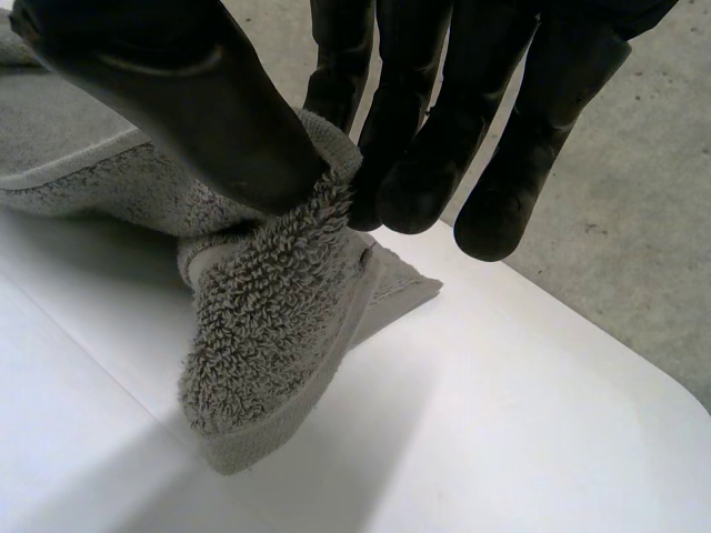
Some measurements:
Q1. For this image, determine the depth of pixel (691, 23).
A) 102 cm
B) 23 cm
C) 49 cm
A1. C

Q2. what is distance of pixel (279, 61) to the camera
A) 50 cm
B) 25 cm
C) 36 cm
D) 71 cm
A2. D

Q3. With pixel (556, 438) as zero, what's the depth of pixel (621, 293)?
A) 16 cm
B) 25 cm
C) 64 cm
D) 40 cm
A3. B

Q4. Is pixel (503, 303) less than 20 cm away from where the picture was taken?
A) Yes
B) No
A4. B

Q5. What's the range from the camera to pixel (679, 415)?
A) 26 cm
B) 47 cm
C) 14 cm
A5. B

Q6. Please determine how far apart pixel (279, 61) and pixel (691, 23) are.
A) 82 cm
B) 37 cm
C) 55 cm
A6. C

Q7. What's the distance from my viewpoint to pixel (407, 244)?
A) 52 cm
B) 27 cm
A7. A

